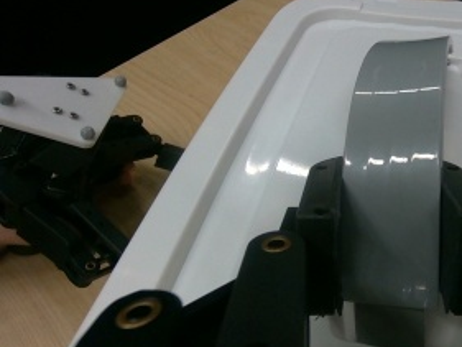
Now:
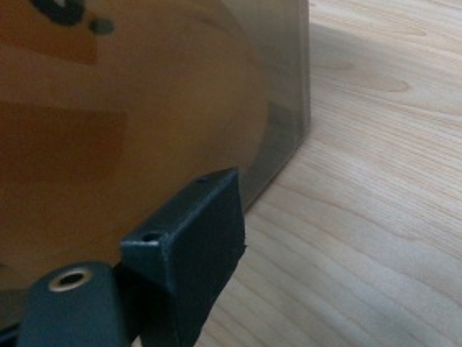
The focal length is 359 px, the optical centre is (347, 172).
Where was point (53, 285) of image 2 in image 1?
on the gripper
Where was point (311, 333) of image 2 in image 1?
out of view
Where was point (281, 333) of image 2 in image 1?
out of view
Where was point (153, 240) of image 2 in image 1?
on the gripper
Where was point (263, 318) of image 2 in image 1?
out of view
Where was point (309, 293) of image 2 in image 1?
out of view
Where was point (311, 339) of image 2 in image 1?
out of view
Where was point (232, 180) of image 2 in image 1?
on the gripper
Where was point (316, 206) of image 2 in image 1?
out of view
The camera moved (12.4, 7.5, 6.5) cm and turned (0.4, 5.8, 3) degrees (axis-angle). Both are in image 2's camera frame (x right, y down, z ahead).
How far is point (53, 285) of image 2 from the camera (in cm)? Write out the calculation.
In image 1: it moves with the camera, so can't triangulate
Estimated depth ≈ 5.7 cm
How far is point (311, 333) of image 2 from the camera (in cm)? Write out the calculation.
In image 1: out of view, so can't triangulate
Estimated depth ≈ 13.2 cm
